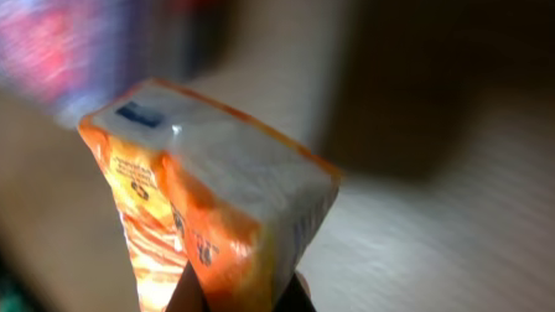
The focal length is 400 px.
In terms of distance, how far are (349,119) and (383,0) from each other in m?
0.037

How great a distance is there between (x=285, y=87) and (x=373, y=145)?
3.6cm

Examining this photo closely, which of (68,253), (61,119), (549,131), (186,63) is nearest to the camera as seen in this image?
(549,131)

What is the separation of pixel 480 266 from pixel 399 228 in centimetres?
2.4

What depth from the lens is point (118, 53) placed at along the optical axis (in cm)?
11.3

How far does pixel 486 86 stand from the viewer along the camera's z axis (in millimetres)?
110

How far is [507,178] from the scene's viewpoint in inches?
4.55

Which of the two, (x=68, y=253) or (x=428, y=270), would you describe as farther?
(x=68, y=253)

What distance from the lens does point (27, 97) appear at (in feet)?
0.854

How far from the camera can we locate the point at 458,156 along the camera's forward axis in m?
0.120

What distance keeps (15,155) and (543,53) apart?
34.5cm

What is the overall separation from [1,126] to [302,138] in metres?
0.285

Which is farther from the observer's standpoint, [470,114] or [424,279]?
[424,279]

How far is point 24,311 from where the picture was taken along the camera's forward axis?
38.7cm

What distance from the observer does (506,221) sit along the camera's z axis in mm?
119

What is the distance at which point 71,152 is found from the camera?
0.250m

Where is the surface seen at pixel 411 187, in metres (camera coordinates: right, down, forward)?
(0.041, 0.010, 0.131)

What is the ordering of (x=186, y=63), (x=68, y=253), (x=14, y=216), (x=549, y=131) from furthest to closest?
(x=14, y=216)
(x=68, y=253)
(x=186, y=63)
(x=549, y=131)

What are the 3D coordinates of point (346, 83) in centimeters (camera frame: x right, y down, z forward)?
(2.1, -2.3, 13.1)

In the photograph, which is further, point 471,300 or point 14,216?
point 14,216

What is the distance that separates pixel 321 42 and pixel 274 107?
0.030 meters

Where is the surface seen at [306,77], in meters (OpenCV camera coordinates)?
(0.010, -0.027, 0.138)

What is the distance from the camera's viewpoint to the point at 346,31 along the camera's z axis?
0.125 m
